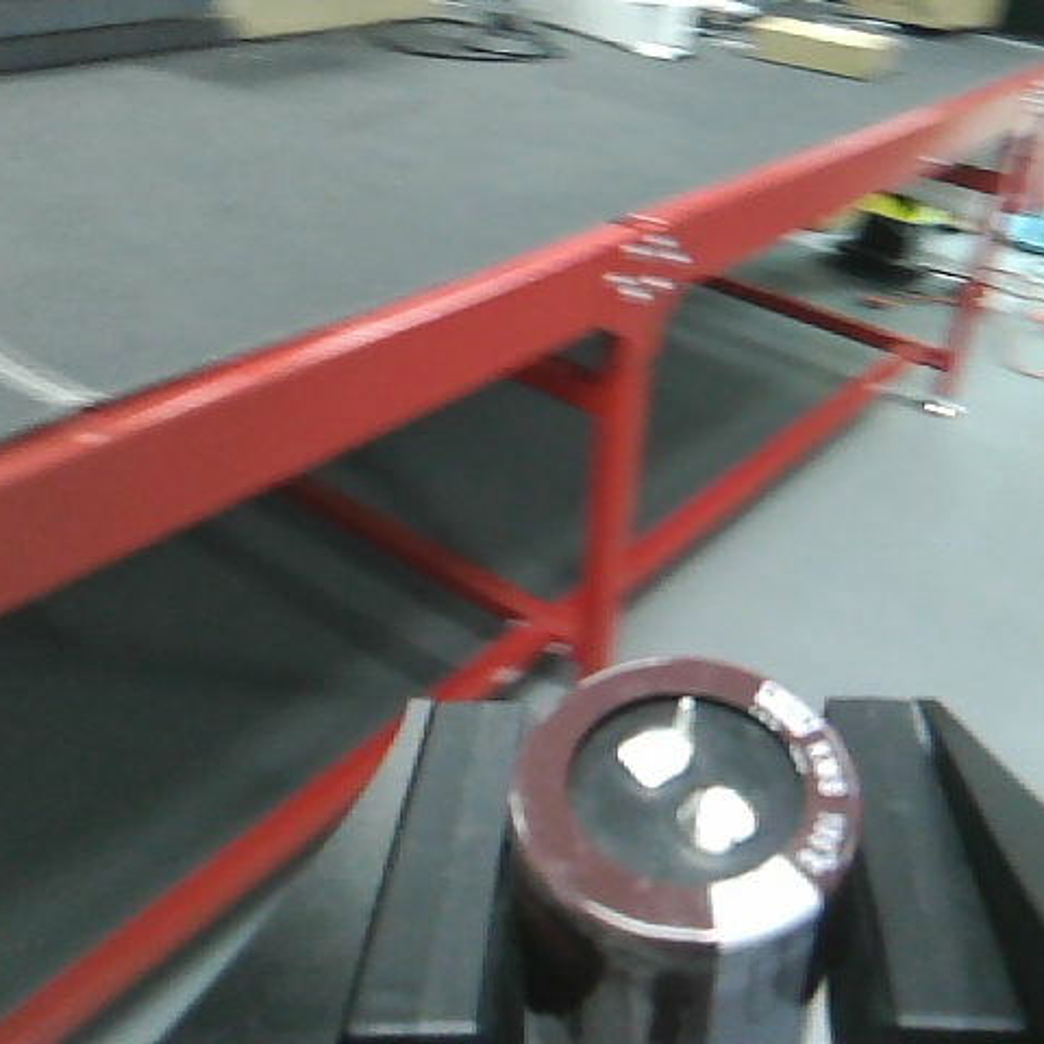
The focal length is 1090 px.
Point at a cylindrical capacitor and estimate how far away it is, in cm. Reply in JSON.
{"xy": [684, 803], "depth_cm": 9.9}
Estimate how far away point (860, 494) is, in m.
2.165
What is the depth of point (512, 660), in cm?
156.9
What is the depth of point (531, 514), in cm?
202.5
